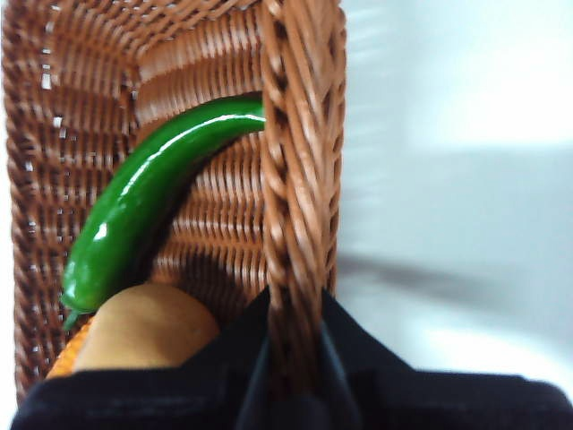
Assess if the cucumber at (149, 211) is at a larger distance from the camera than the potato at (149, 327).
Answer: Yes
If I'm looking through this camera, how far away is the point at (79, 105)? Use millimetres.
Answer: About 210 millimetres
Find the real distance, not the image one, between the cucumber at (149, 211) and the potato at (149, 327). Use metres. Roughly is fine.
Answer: About 0.06 metres
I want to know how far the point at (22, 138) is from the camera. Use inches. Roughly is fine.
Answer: About 8 inches
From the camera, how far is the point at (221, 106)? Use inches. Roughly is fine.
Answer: About 6 inches
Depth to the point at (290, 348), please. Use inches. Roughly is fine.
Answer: About 4 inches
